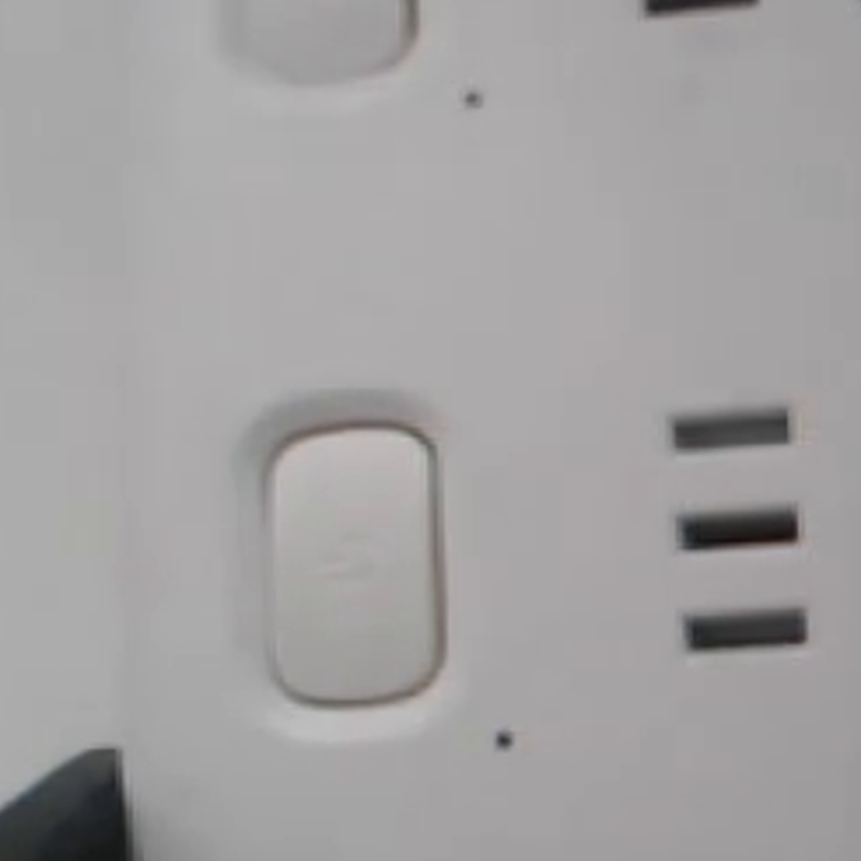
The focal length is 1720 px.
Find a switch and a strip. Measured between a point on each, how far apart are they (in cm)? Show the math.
Switch: at (351, 558), depth ≈ 10.5 cm
Strip: at (680, 173), depth ≈ 10.6 cm
Offset across the image ≈ 3.1 cm
Depth offset = 10.6 − 10.5 = 0.1 cm
Distance = √(offset across the image² + depth offset²) = √(3.1² + 0.1²) = 3.1 cm
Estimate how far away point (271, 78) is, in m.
0.111
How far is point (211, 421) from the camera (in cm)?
10.7
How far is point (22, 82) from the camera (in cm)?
15.1
